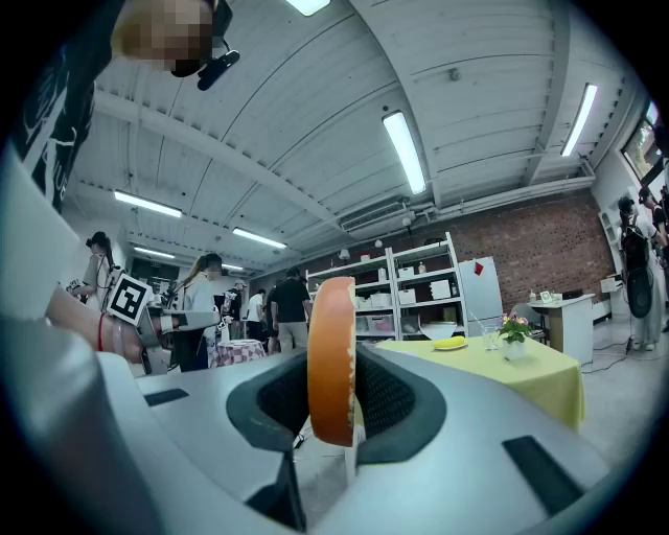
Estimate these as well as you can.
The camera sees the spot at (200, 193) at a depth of 2.0 metres.
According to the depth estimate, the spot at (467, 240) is 2.4 metres from the camera.
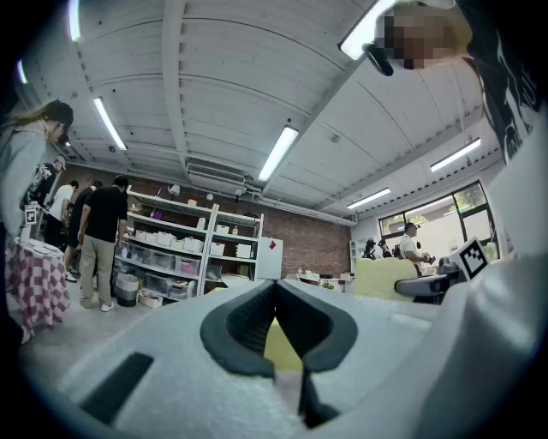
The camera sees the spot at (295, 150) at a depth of 1.9 metres.
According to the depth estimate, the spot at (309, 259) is 3.7 metres from the camera.
